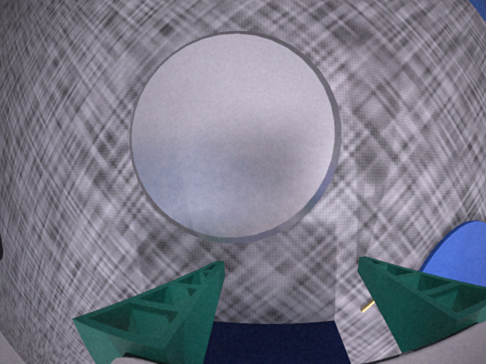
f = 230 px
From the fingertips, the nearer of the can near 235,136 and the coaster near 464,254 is the can.
